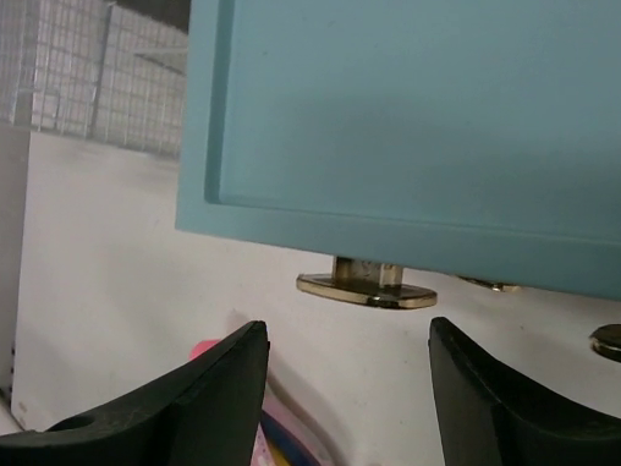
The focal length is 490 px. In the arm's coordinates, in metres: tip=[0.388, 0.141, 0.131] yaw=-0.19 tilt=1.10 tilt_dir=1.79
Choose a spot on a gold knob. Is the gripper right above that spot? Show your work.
Gold knob: pixel (358, 281)
Where the gripper would land: (491, 319)
Error right in the image ≈ 0.018 m (measured parallel to the ground, though from here the point appears left of the landing spot)
Error up in the image ≈ 0.014 m
Image right, in the arm's axes = (cos(yaw), sin(yaw)) = (cos(-0.19), sin(-0.19)) = (0.982, -0.189)
Image up, in the arm's axes = (-sin(yaw), cos(yaw)) = (0.189, 0.982)
Move = error right × image right + error up × image up = 0.018 × (0.982, -0.189) + 0.014 × (0.189, 0.982) = (0.020, 0.010) m
Target = tip + move = (0.388, 0.141) + (0.020, 0.010) = (0.408, 0.151) m
Distance to move = √(0.020² + 0.010²) = 0.022 m
Lined up (within 0.02 m)? 0.022 ≥ 0.02, so no
